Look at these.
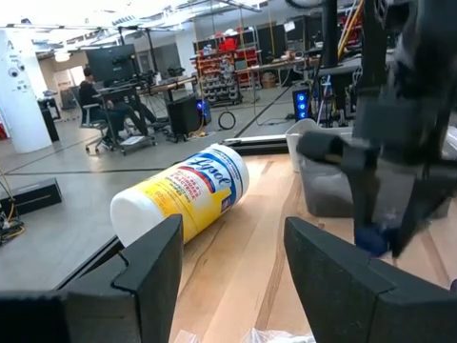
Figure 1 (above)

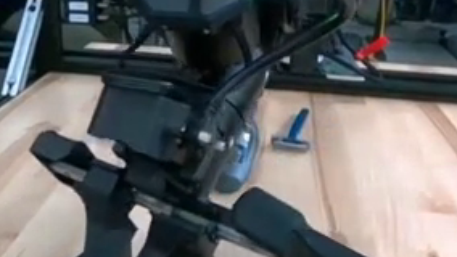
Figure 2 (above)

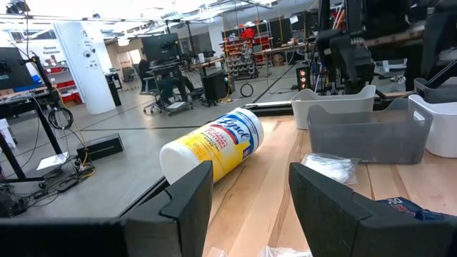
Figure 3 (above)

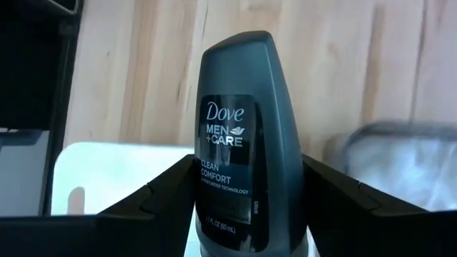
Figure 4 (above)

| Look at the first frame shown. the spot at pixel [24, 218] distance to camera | 276.0cm |
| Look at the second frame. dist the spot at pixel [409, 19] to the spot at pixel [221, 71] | 432.5cm |
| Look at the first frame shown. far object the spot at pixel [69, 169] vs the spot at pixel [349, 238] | the spot at pixel [69, 169] |
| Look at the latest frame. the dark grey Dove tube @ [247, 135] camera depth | 8.0cm |
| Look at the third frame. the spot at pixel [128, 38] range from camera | 521.7cm |
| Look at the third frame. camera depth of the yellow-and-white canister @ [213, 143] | 42.9cm |
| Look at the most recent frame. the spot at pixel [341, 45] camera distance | 22.8cm |
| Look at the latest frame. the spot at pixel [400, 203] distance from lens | 6.2cm |
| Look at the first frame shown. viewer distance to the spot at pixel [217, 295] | 37.5cm |
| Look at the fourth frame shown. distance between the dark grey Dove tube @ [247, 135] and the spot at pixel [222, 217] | 3.1cm |
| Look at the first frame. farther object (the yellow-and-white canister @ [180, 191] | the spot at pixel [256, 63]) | the spot at pixel [256, 63] |
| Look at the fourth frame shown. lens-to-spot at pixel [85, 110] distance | 26.9cm |
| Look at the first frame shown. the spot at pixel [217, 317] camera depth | 34.6cm |
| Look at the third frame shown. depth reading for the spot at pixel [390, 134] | 40.9cm |
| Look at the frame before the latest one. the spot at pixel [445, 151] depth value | 41.0cm |
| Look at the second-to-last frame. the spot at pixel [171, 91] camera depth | 438.8cm |
